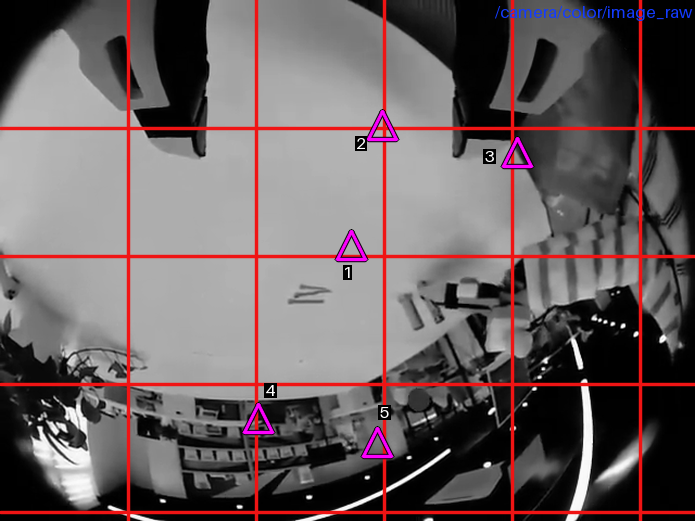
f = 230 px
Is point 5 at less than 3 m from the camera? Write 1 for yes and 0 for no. 0
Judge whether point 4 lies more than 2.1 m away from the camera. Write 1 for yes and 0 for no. 1
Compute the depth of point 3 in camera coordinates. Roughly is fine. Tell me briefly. Looks like 0.21 m.
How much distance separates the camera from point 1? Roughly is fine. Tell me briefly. 0.26 m from the camera.
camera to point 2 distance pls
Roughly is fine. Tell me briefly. 0.16 m.
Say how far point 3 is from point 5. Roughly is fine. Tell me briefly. Best guess: 6.13 m.
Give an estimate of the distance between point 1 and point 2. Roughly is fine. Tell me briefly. Roughly 0.14 m.
